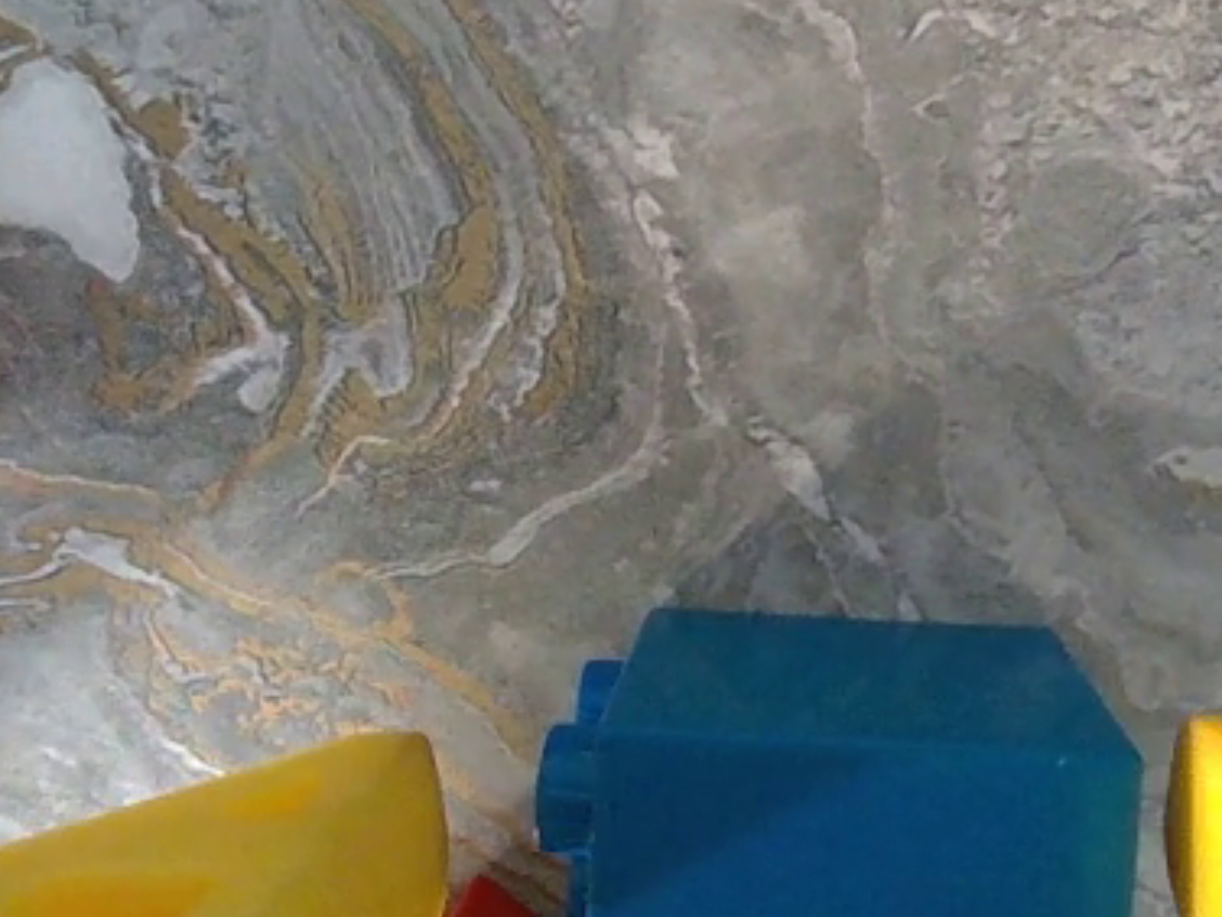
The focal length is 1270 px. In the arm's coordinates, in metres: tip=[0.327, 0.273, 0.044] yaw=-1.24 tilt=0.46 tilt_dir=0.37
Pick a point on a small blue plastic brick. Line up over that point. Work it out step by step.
Small blue plastic brick: pixel (840, 892)
Where the gripper would land: (808, 787)
Offset right in the picture ≈ 0.002 m
Offset up in the picture ≈ -0.006 m
Picture right, in the arm's axes = (cos(yaw), sin(yaw)) = (cos(-1.24), sin(-1.24)) = (0.325, -0.946)
Picture up, in the arm's axes = (-sin(yaw), cos(yaw)) = (0.946, 0.325)
Move = offset right × picture right + offset up × picture up = 0.002 × (0.325, -0.946) + (-0.006) × (0.946, 0.325) = (-0.005, -0.004) m
New position = tip + move = (0.327, 0.273) + (-0.005, -0.004) = (0.322, 0.269) m
Distance to move = √((-0.005)² + (-0.004)²) = 0.006 m
Lined up to begin with (within 0.02 m)? 0.006 < 0.02, so yes
